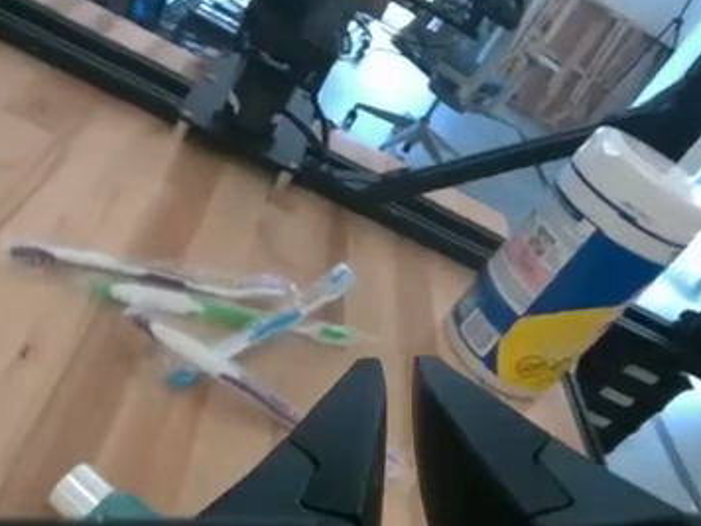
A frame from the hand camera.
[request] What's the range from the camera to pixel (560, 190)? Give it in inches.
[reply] 18.9 inches from the camera.
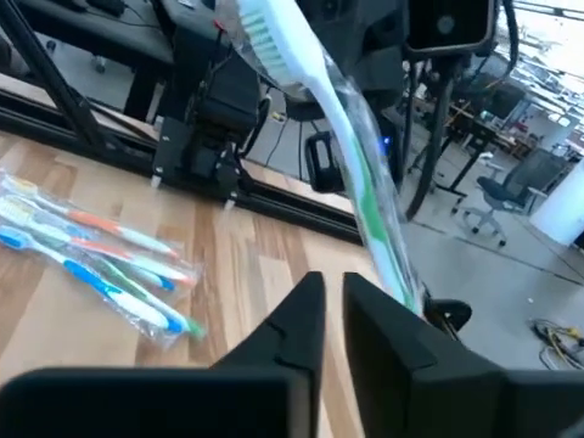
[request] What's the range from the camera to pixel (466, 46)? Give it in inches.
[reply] 8.0 inches from the camera.
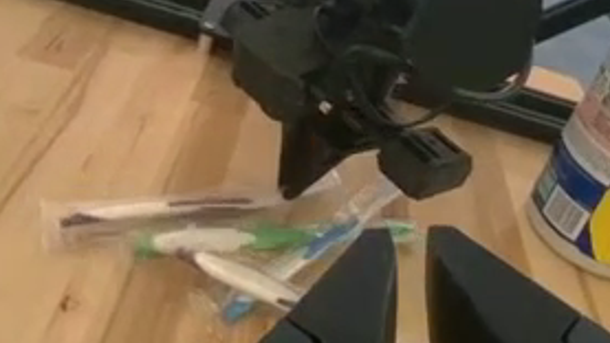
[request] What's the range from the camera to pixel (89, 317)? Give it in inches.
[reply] 14.4 inches from the camera.
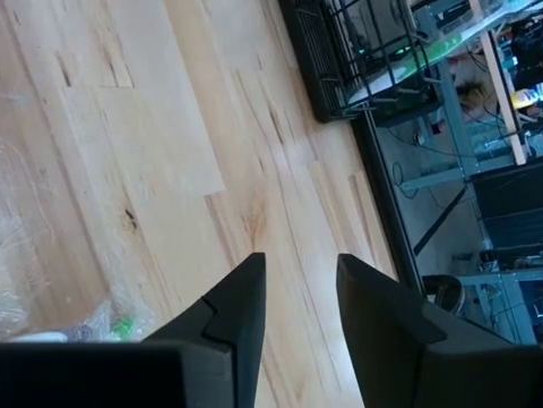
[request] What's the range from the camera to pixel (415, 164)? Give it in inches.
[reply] 128.4 inches from the camera.
